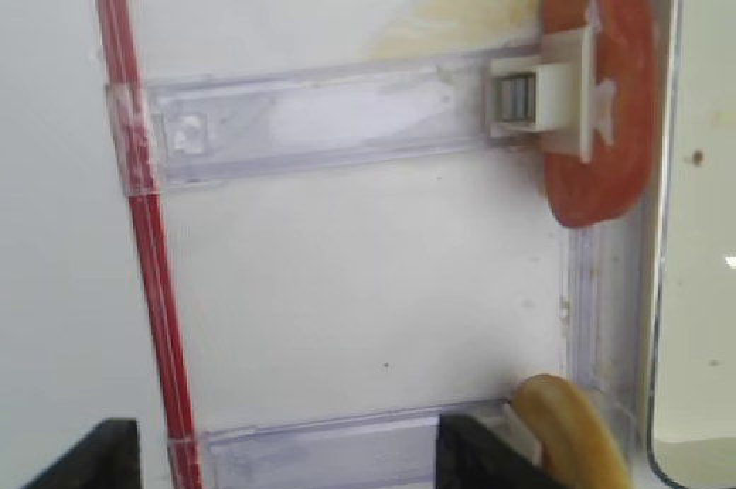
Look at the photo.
The sideways correction needed to align the end effector with the red tomato slice is 97 mm right.
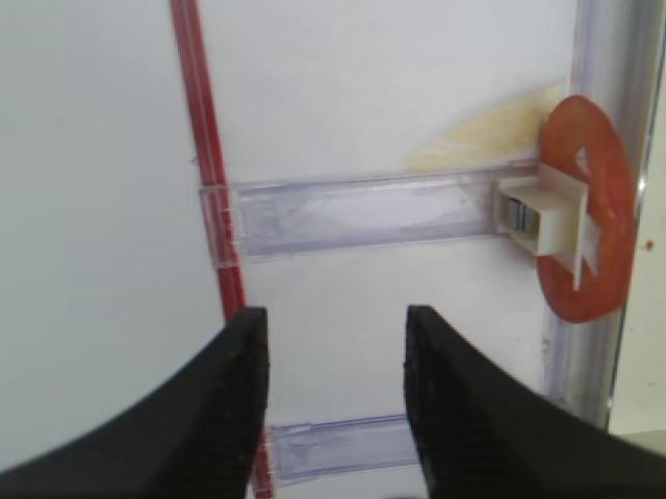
The sideways correction needed to align the end effector with the red strip is 52 mm left.
